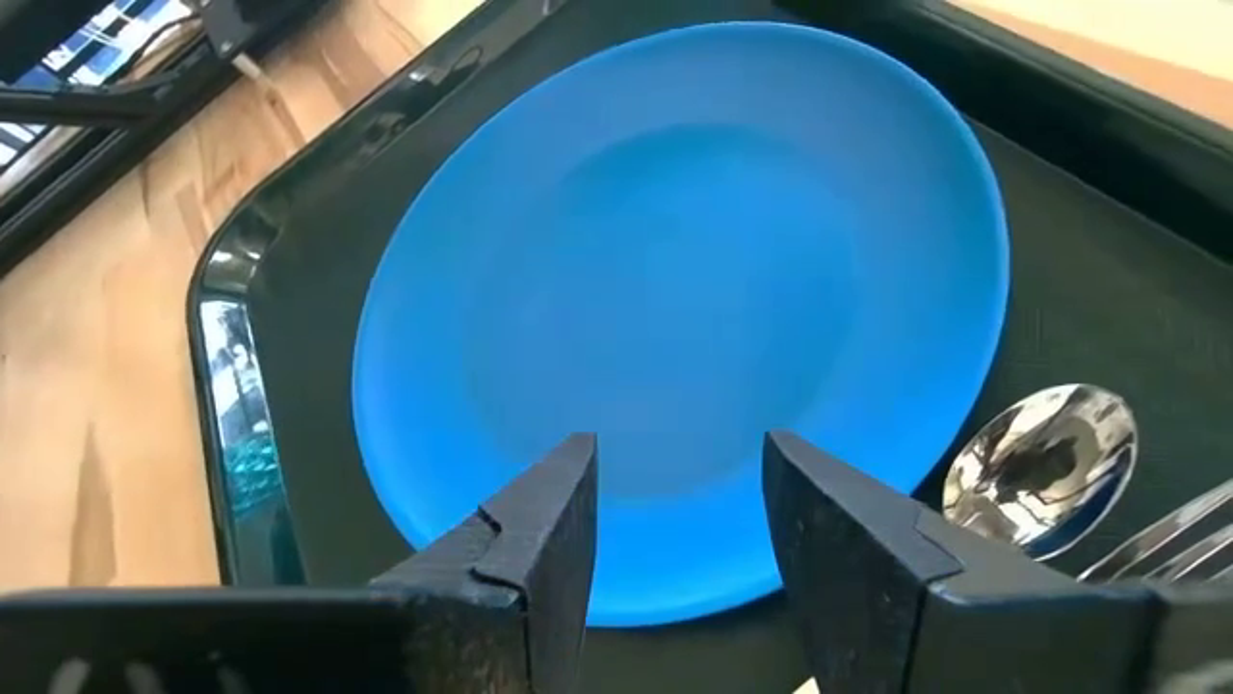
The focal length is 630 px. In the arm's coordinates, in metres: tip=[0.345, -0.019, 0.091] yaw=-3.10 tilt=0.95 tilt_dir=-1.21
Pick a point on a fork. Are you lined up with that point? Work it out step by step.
Fork: pixel (1141, 548)
Spot straight below the gripper: (794, 559)
Offset right in the image: about 0.087 m
Offset up in the image: about -0.003 m
Image right, in the arm's axes = (cos(yaw), sin(yaw)) = (cos(-3.10), sin(-3.10)) = (-0.999, -0.042)
Image up, in the arm's axes = (-sin(yaw), cos(yaw)) = (0.042, -0.999)
Move = offset right * image right + offset up * image up = 0.087 * (-0.999, -0.042) + (-0.003) * (0.042, -0.999) = (-0.087, -0.001) m
New position = tip + move = (0.345, -0.019) + (-0.087, -0.001) = (0.258, -0.020) m
Distance to move = sqrt((-0.087)^2 + (-0.001)^2) = 0.087 m
Lined up (within 0.02 m)? 0.087 >= 0.02, so no
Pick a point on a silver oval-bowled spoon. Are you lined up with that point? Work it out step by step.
Silver oval-bowled spoon: pixel (1043, 469)
Spot straight below the gripper: (794, 559)
Offset right in the image: about 0.071 m
Offset up in the image: about 0.019 m
Image right, in the arm's axes = (cos(yaw), sin(yaw)) = (cos(-3.10), sin(-3.10)) = (-0.999, -0.042)
Image up, in the arm's axes = (-sin(yaw), cos(yaw)) = (0.042, -0.999)
Move = offset right * image right + offset up * image up = 0.071 * (-0.999, -0.042) + 0.019 * (0.042, -0.999) = (-0.070, -0.022) m
New position = tip + move = (0.345, -0.019) + (-0.070, -0.022) = (0.275, -0.041) m
Distance to move = sqrt((-0.070)^2 + (-0.022)^2) = 0.073 m
Lined up (within 0.02 m)? 0.073 >= 0.02, so no
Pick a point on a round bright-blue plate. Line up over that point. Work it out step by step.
Round bright-blue plate: pixel (690, 268)
Spot straight below the gripper: (794, 559)
Offset right in the image: about -0.025 m
Offset up in the image: about 0.111 m
Image right, in the arm's axes = (cos(yaw), sin(yaw)) = (cos(-3.10), sin(-3.10)) = (-0.999, -0.042)
Image up, in the arm's axes = (-sin(yaw), cos(yaw)) = (0.042, -0.999)
Move = offset right * image right + offset up * image up = -0.025 * (-0.999, -0.042) + 0.111 * (0.042, -0.999) = (0.030, -0.110) m
New position = tip + move = (0.345, -0.019) + (0.030, -0.110) = (0.375, -0.129) m
Distance to move = sqrt(0.030^2 + (-0.110)^2) = 0.114 m
Already lined up (within 0.02 m)? 0.114 >= 0.02, so no
